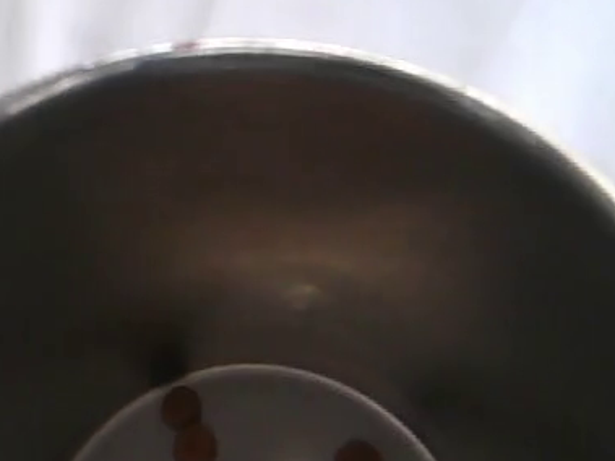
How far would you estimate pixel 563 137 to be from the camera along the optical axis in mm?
572

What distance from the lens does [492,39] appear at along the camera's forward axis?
0.57m

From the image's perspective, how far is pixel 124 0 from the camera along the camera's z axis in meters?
0.68

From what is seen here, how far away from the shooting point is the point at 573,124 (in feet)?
1.86

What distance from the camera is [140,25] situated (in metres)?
0.68

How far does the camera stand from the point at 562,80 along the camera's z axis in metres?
0.56

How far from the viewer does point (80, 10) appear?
0.70 m

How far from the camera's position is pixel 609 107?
55.4cm
